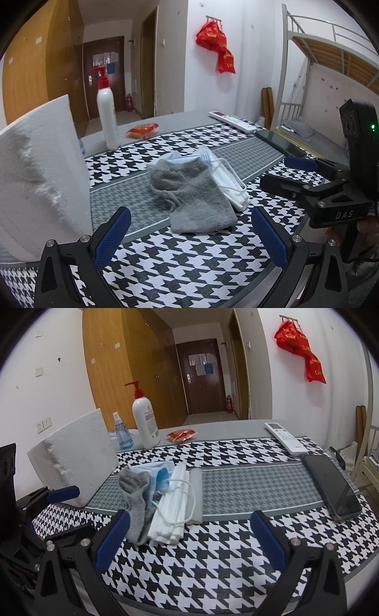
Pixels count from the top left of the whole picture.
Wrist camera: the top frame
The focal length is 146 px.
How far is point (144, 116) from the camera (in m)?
2.686
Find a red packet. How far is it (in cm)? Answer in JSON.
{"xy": [143, 128], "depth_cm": 36.0}
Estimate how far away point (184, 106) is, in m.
1.363
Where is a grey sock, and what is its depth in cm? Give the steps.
Location: (192, 192)
Edge pixels: (172, 159), (208, 232)
Size in the image = √((208 - 172)² + (232 - 159)²) = 81 px
Physical size ≈ 9.9 cm
Distance from the camera = focal length × physical size / size in the image = 146 × 9.9 / 81 = 17.8 cm
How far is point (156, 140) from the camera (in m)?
0.353
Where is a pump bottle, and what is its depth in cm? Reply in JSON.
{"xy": [107, 111], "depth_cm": 26.0}
